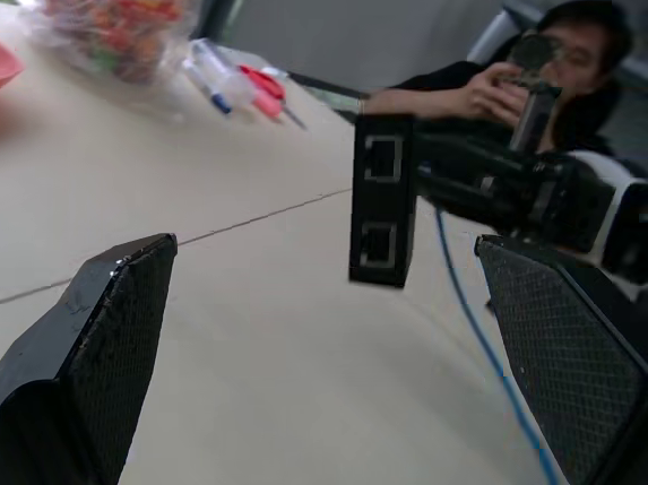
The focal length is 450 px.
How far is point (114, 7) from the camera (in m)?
0.407
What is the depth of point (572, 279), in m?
0.072
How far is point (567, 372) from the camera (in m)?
0.071
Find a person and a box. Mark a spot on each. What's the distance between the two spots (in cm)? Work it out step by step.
Person: at (585, 42), depth ≈ 94.3 cm
Box: at (382, 200), depth ≈ 15.4 cm
Difference in the image plane ≈ 71.0 cm
Depth difference = 94.3 - 15.4 = 78.9 cm
Total distance = √(difference in the image plane² + depth difference²) = √(71.0² + 78.9²) = 106.1 cm
